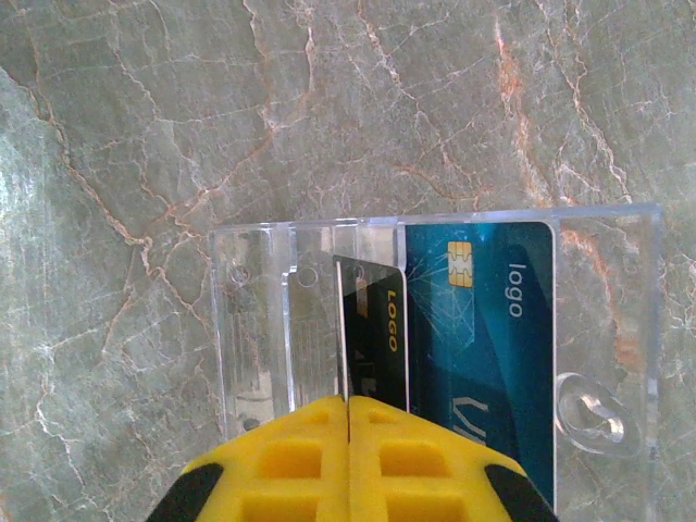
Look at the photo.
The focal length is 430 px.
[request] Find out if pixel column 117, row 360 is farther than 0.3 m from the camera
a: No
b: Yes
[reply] a: No
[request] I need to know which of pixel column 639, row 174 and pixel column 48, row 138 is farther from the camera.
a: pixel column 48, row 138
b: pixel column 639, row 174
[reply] b: pixel column 639, row 174
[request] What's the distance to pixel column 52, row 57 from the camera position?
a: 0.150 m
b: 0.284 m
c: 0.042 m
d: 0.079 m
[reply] a: 0.150 m
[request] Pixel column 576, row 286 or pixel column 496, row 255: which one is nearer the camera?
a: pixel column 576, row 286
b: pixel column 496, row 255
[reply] b: pixel column 496, row 255
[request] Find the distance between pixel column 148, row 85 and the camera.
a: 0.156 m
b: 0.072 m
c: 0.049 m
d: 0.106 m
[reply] a: 0.156 m
